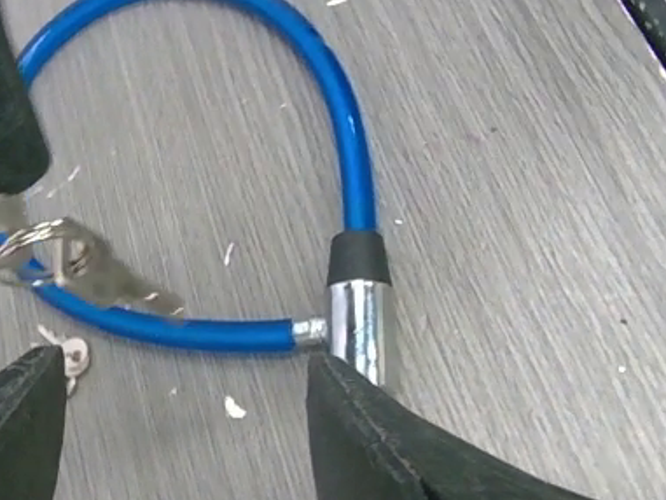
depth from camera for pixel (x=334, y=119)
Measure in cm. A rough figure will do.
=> Depth: 31 centimetres.
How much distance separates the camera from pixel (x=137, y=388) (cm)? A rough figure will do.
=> 31 centimetres or so.
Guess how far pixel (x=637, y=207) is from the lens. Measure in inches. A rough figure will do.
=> Around 11 inches.
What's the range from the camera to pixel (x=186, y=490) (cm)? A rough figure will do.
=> About 29 centimetres.
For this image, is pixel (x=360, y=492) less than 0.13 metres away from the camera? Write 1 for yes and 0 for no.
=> 1
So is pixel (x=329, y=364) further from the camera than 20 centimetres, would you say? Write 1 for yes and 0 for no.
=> 0
